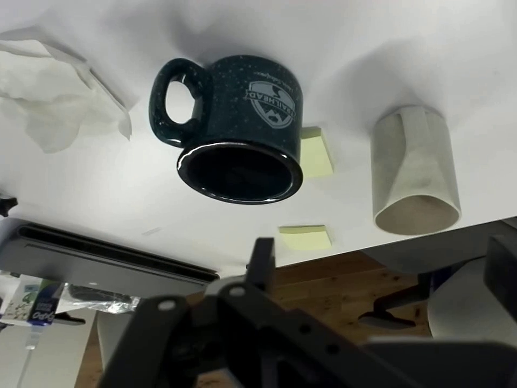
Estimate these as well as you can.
Query: What horizontal direction, left or right, takes the handle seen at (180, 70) to the cup in this picture?
Result: right
Query: For grasp planning: is the width of the dark mug less than 17 cm?
Result: Yes
Query: Horizontally in the image, is the cup on the left or the right of the dark mug?
Result: right
Query: To land on the handle, should the dark mug move up or down on screen?
Result: up
Query: On the screen, to get to the handle, which vertical direction does the cup need to take?
Result: up
